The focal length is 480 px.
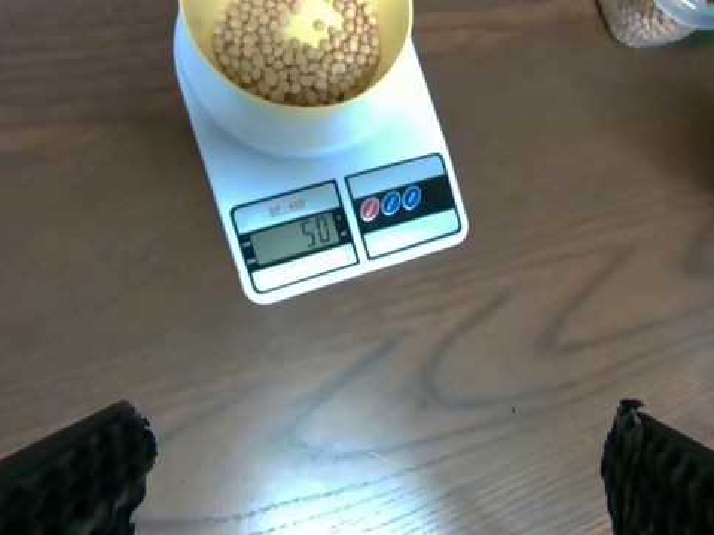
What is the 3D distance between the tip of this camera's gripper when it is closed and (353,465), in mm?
237

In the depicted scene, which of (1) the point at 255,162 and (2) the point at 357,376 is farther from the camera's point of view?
(2) the point at 357,376

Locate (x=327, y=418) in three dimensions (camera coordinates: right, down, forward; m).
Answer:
(-0.018, 0.098, 0.313)

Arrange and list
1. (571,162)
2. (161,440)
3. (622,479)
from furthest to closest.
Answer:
(571,162) → (161,440) → (622,479)

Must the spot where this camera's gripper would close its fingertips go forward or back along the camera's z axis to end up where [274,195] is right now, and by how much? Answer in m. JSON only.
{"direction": "forward", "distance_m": 0.205}

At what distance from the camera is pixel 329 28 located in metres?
0.290

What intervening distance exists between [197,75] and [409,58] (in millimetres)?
140

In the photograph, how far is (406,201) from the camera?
0.316 meters

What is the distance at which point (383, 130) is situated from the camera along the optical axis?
31.3 centimetres

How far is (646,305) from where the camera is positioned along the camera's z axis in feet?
1.166

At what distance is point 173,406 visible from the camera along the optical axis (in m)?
0.301

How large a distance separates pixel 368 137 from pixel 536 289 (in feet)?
0.528

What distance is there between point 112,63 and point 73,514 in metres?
0.311

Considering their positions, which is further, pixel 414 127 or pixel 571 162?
pixel 571 162

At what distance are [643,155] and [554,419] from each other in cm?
21.8

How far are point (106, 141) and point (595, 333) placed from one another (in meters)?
0.359

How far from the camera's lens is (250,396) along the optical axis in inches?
12.12

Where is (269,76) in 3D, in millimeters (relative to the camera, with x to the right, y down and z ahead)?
(-49, -108, 275)

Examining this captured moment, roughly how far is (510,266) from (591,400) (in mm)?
114

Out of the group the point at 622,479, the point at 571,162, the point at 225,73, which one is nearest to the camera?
the point at 622,479

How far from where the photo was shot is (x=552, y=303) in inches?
13.55

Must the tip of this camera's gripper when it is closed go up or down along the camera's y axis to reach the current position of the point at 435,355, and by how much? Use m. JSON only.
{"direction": "down", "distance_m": 0.027}

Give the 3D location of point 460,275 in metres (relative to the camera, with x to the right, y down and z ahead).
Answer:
(0.073, 0.006, 0.336)

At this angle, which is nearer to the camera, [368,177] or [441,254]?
[368,177]

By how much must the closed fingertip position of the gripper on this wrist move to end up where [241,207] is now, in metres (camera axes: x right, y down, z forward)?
(-0.074, -0.070, 0.203)

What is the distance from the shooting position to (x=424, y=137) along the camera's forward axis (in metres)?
0.318

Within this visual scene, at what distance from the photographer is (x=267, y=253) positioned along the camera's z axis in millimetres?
300
